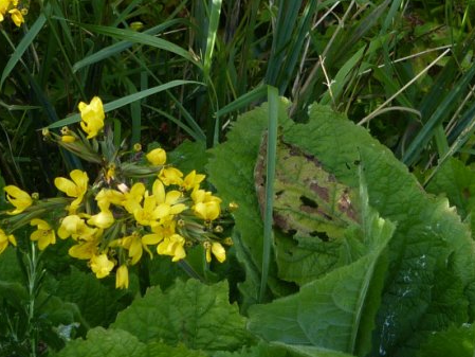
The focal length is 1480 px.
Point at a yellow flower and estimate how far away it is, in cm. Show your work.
Pixel: (159, 206)
Endpoints: (135, 220), (180, 192)
Size in the image = √((180 - 135)² + (220 - 192)²) = 53 px
True size ≈ 3.5 cm
Distance = focal length × true size / size in the image = 1480 × 3.5 / 53 = 97.7 cm
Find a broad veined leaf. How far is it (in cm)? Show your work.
Pixel: (415, 244)
Endpoints: (328, 108), (451, 324)
Size in the image = √((451 - 328)² + (324 - 108)²) = 249 px
True size ≈ 18.8 cm
Distance = focal length × true size / size in the image = 1480 × 18.8 / 249 = 111.7 cm
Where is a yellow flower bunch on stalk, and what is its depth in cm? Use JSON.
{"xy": [113, 207], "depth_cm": 103.7}
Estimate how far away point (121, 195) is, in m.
0.997
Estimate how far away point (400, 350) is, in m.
1.117
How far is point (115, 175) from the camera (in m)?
1.018
